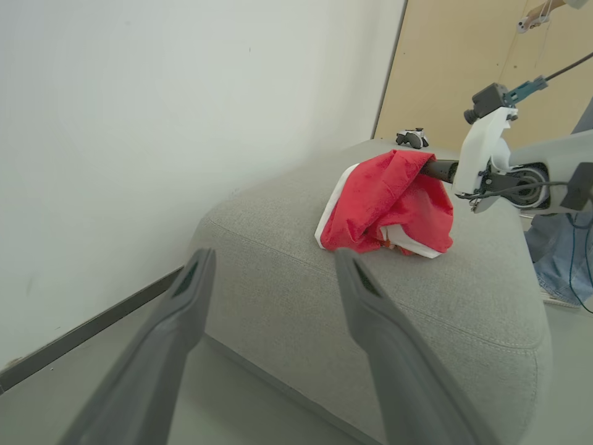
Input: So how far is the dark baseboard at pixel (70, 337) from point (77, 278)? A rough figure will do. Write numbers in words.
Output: Fourteen centimetres.
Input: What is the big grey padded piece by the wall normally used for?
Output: Sitting or resting on
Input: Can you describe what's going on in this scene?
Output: A robot arm reaches in from the right and touches a crumpled red and white cloth lying on a grey padded surface. The padded piece stands beside a plain white wall, with a pale wood-coloured panel in the background. Two dark gripper fingers stick up into view from the bottom edge.
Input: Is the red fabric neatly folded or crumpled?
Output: It is crumpled up in a loose heap.
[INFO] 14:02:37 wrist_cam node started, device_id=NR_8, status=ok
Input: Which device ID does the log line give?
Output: NR_8
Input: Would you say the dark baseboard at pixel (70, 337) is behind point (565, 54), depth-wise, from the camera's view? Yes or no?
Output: No.
